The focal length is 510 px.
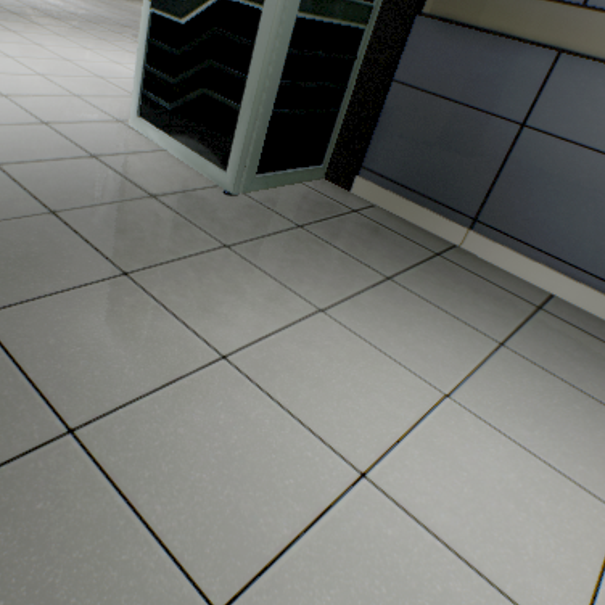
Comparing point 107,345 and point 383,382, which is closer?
point 107,345

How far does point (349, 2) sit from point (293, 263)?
54.5 inches

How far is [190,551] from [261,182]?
2.03 metres

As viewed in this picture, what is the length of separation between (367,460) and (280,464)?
0.24m

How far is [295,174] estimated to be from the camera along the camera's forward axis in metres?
2.91

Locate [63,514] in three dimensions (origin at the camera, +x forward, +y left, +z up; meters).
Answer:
(0.98, 0.47, -0.42)

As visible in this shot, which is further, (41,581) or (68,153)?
(68,153)

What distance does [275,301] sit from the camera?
73.0 inches

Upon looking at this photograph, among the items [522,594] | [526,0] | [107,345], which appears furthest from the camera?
[526,0]

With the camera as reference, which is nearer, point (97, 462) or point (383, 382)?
point (97, 462)

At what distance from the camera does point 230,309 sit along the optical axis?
1729mm

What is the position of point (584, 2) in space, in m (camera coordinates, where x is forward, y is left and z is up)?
(2.25, -1.14, 1.24)

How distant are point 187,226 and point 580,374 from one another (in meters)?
1.61

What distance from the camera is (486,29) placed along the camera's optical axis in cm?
243

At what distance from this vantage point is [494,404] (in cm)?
173

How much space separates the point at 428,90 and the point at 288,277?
1.38 metres

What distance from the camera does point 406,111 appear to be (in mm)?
2802

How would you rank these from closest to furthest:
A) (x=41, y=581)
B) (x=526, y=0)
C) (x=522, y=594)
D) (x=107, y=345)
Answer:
1. (x=41, y=581)
2. (x=522, y=594)
3. (x=107, y=345)
4. (x=526, y=0)

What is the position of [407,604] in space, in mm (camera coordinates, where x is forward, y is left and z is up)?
(1080, -196, -590)

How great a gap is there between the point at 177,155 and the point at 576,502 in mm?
2321

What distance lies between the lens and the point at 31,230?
1.76 meters

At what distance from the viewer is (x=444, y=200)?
2.82m

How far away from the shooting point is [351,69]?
2844 mm
